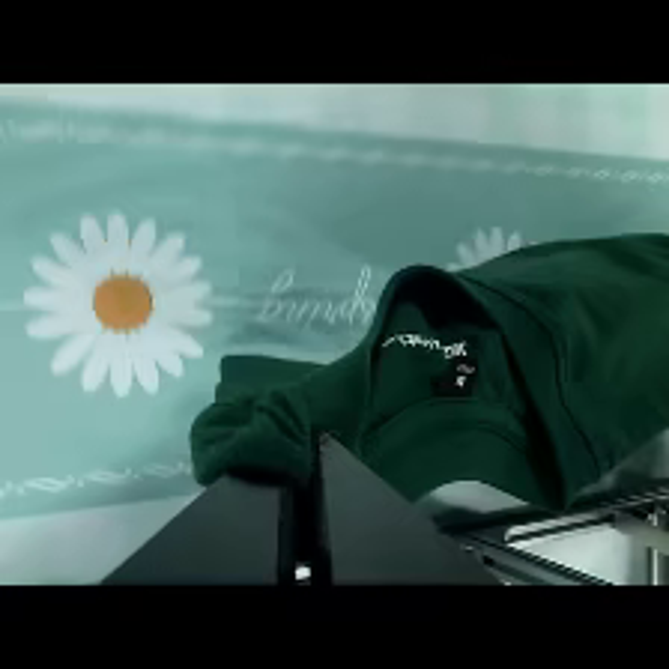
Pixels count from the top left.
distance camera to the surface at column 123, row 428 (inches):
18
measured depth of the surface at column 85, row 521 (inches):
17
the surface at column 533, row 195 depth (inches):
24
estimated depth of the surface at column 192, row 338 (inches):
19
